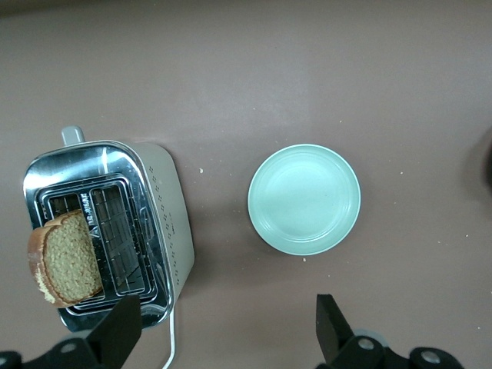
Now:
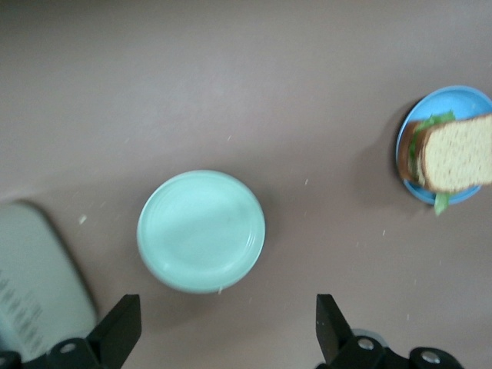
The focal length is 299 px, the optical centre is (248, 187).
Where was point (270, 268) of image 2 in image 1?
[354, 248]
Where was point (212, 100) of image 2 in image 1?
[333, 86]
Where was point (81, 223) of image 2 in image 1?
[199, 174]
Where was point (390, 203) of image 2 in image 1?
[478, 208]
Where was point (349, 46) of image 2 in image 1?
[463, 56]
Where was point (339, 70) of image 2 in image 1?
[450, 76]
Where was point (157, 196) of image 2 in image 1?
[271, 160]
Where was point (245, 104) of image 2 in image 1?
[360, 93]
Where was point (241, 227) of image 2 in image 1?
[337, 203]
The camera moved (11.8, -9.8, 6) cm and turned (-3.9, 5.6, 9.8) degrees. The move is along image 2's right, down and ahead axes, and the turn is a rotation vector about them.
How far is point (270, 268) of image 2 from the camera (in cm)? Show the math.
Match in image 1: (354, 248)
Lens distortion: small
Without the rotation = (354, 248) rotated by (3.9, -5.6, -9.8) degrees = (328, 210)
Shift in x = 328 - 270 = 58 px
Pixels from centre = 328 - 248 = 80 px
Depth = (focal length · move right - pixels from centre · move ahead) / shift = (299 · 11.8 - 80 · 6) / 58 = (3528.2 - 480) / 58 = 3048.2 / 58 = 52.6 cm
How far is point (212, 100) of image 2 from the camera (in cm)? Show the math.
Match in image 1: (333, 86)
Lens distortion: small
Without the rotation = (333, 86) rotated by (3.9, -5.6, -9.8) degrees = (284, 54)
Shift in x = 284 - 212 = 72 px
Pixels from centre = 284 - 248 = 36 px
Depth = (focal length · move right - pixels from centre · move ahead) / shift = (299 · 11.8 - 36 · 6) / 72 = (3528.2 - 216) / 72 = 3312.2 / 72 = 46.0 cm
